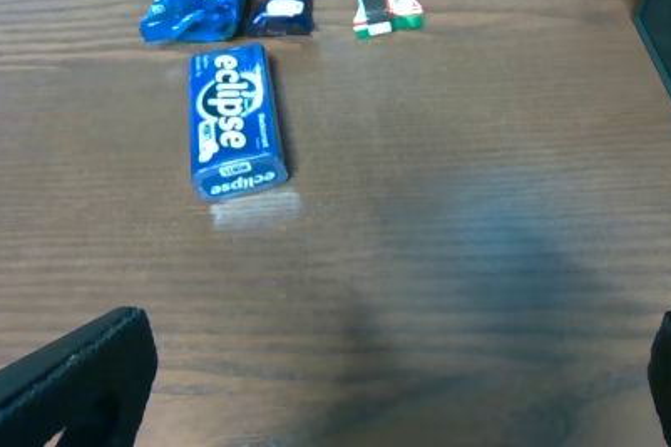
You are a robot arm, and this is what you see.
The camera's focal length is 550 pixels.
Prompt: In the real world, how wide is the blue Eclipse pack at (x=238, y=161)?
Response: 1.5 in

Prompt: What's the depth of the blue Eclipse pack at (x=238, y=161) in this frame?
Response: 9.2 in

